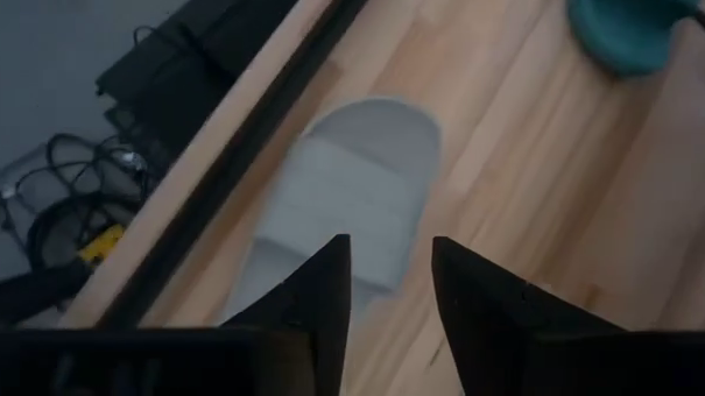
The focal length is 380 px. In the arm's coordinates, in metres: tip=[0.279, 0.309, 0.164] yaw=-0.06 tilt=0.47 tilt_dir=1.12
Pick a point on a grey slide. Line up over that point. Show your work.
Grey slide: pixel (350, 192)
Spot straight below the gripper: (328, 235)
Gap right in the image ≈ 0.006 m
Gap up in the image ≈ 0.027 m
Image right, in the arm's axes = (cos(yaw), sin(yaw)) = (cos(-0.06), sin(-0.06)) = (0.998, -0.060)
Image up, in the arm's axes = (-sin(yaw), cos(yaw)) = (0.060, 0.998)
Move = gap right × image right + gap up × image up = 0.006 × (0.998, -0.060) + 0.027 × (0.060, 0.998) = (0.008, 0.027) m
Target = tip + move = (0.279, 0.309) + (0.008, 0.027) = (0.287, 0.336) m
Distance to move = √(0.008² + 0.027²) = 0.028 m
Lined up before moving (within 0.02 m)? 0.028 ≥ 0.02, so no
